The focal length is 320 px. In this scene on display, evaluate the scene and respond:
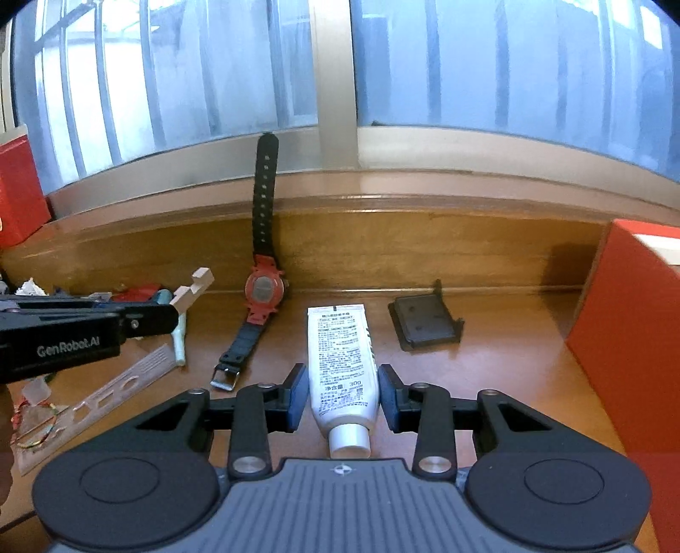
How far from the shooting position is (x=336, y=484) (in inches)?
2.08

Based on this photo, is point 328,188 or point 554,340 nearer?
point 554,340

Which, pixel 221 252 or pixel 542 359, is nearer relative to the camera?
pixel 542 359

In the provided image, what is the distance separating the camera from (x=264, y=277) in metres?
0.279

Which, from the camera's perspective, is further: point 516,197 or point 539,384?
point 516,197

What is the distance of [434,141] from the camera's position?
1.024 feet

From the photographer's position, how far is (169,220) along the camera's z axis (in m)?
0.275

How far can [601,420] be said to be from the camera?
165mm

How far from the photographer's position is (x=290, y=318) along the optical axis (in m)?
0.284

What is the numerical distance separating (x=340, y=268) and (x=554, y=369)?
0.209 meters

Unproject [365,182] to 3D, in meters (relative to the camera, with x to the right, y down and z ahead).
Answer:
(0.021, -0.113, 0.295)

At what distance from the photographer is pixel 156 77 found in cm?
37.2

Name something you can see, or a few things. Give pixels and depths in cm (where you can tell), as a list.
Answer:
- black bracket (425, 323): 25.8 cm
- white tube (340, 349): 16.3 cm
- red box (629, 332)
- clear plastic stencil (119, 387)
- black strap (264, 292): 27.9 cm

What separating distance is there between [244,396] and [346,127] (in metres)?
0.308

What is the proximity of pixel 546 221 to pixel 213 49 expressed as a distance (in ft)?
1.697

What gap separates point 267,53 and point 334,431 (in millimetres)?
499

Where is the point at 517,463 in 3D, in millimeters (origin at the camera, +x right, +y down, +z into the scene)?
(37, 35, 53)

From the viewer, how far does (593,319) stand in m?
0.194
